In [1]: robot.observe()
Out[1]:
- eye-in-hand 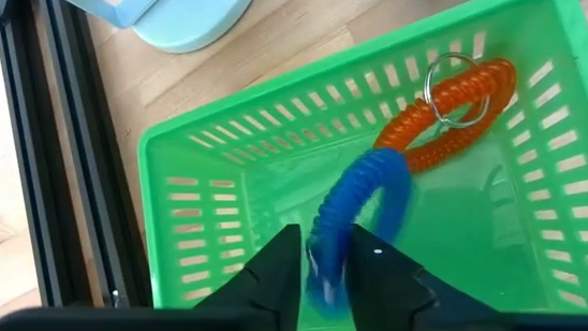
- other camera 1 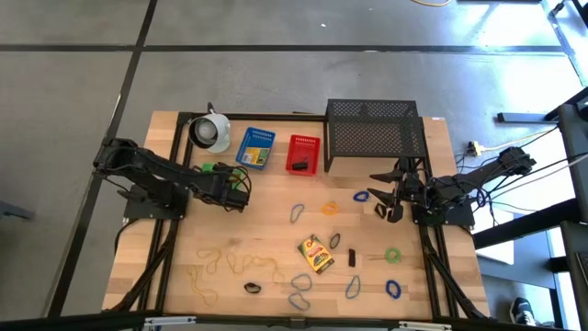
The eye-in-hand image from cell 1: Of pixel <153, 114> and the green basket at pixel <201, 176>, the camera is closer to the green basket at pixel <201, 176>.
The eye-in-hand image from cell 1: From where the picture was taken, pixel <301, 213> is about 0.17 m away.
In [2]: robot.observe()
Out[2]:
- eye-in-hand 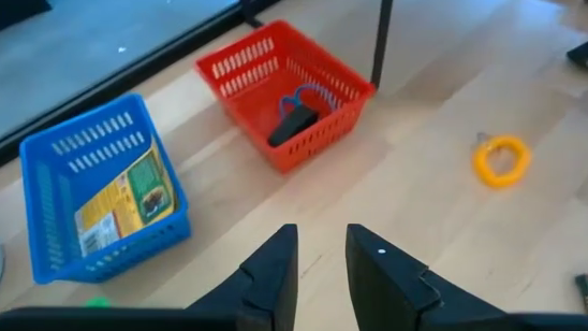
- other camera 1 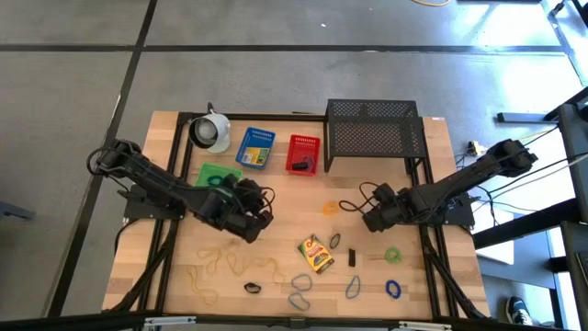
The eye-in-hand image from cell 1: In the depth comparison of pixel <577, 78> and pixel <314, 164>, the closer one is pixel <577, 78>.
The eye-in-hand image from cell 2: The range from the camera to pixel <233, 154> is 0.35 m.
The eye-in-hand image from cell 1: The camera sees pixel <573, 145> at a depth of 0.10 m.
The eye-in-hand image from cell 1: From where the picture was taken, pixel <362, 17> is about 0.17 m away.
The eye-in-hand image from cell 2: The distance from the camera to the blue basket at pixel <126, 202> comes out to 0.29 m.
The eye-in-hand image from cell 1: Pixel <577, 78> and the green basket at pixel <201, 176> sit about 0.14 m from each other.
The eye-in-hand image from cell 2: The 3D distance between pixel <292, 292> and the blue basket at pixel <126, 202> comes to 0.25 m.
